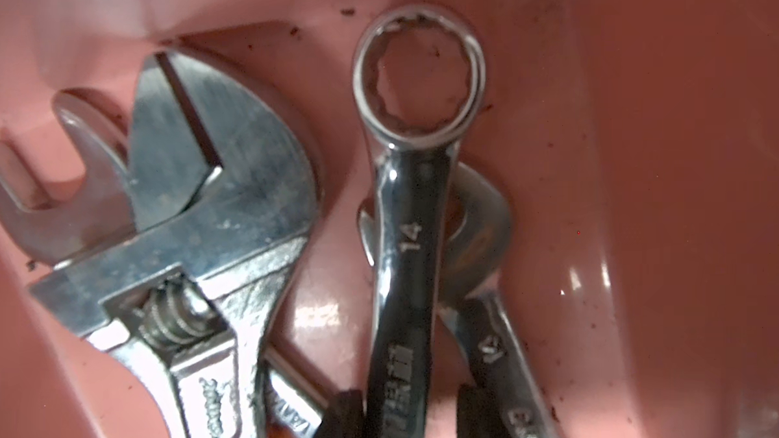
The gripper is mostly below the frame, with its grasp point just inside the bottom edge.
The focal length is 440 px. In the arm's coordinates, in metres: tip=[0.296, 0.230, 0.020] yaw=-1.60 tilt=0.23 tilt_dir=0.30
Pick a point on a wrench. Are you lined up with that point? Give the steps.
Wrench: pixel (411, 158)
Spot straight below the gripper: (424, 421)
Error right in the image ~ -0.003 m
Error up in the image ~ 0.055 m
Image right, in the arm's axes = (cos(yaw), sin(yaw)) = (cos(-1.60), sin(-1.60)) = (-0.029, -1.000)
Image up, in the arm's axes = (-sin(yaw), cos(yaw)) = (1.000, -0.029)
Move = error right * image right + error up * image up = -0.003 * (-0.029, -1.000) + 0.055 * (1.000, -0.029) = (0.055, 0.001) m
Target = tip + move = (0.296, 0.230) + (0.055, 0.001) = (0.351, 0.231) m
Distance to move = sqrt(0.055**2 + 0.001**2) = 0.055 m
Lined up (within 0.02 m)? 0.055 >= 0.02, so no
